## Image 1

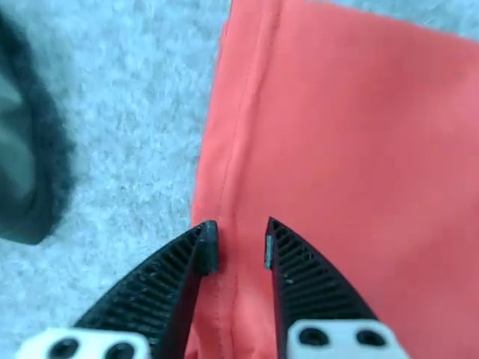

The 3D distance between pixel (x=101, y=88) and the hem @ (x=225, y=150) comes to 54 millimeters.
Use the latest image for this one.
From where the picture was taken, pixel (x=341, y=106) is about 136 millimeters away.
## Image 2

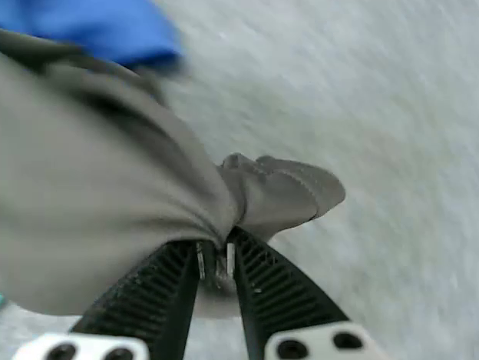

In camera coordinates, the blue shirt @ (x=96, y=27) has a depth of 236 millimeters.
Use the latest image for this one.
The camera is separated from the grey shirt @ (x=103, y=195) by 127 millimeters.
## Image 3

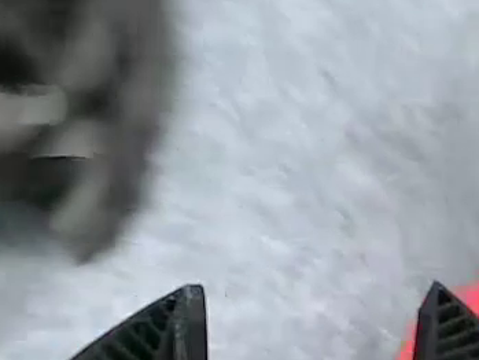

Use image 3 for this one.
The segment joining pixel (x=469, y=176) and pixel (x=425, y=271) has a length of 39 millimeters.
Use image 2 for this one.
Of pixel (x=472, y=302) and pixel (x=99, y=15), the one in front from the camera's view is pixel (x=99, y=15).
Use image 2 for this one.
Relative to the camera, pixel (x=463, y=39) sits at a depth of 272 millimeters.
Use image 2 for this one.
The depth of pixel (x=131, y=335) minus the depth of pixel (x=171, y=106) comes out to -173 millimeters.
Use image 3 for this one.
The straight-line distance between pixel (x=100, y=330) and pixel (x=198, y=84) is 93 millimeters.
